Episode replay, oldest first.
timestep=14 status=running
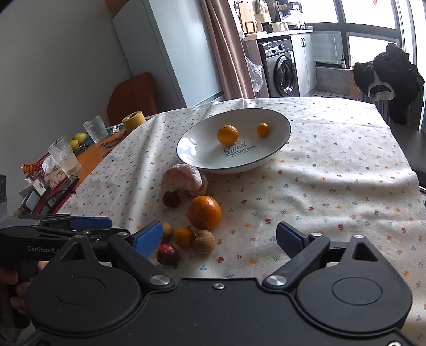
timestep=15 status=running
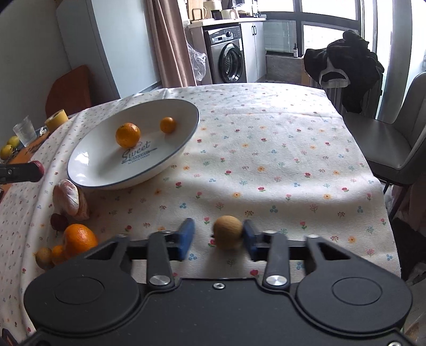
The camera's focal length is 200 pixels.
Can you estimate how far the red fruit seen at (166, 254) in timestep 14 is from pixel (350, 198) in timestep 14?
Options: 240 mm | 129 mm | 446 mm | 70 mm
240 mm
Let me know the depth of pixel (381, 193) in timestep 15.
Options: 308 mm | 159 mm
159 mm
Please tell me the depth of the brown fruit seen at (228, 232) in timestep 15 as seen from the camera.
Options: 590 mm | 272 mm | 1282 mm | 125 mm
125 mm
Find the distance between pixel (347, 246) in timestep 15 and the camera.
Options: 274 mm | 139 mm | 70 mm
139 mm
